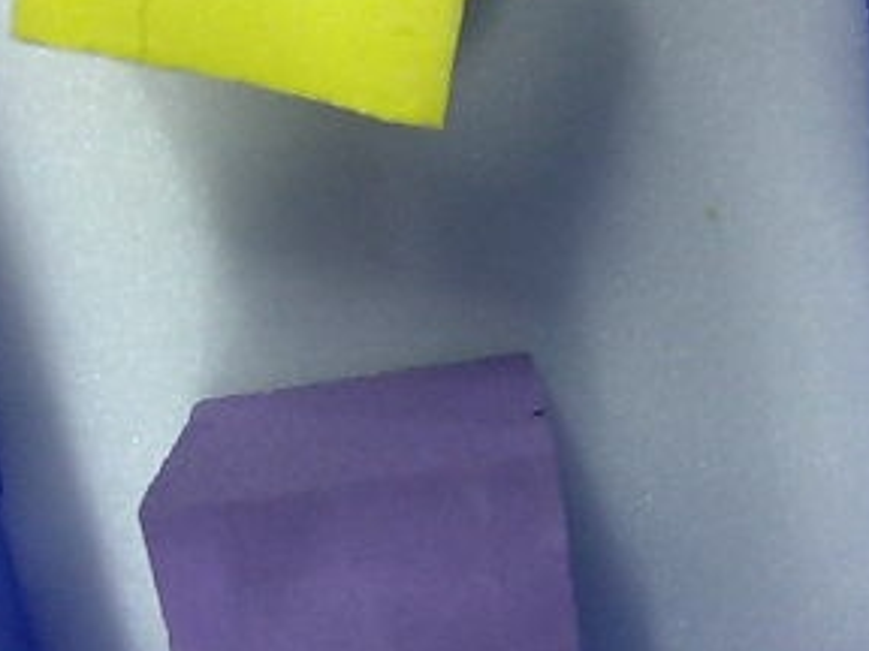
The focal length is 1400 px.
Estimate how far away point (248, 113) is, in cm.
23.9
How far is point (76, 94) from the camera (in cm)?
23.7
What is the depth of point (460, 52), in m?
0.238
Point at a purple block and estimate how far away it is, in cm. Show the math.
Pixel: (357, 540)
Endpoints: (172, 650), (568, 586)
Size in pixels = √((568 − 172)² + (650 − 586)²) = 401 px
Physical size ≈ 5.7 cm
Distance = focal length × physical size / size in pixels = 1400 × 5.7 / 401 = 19.9 cm
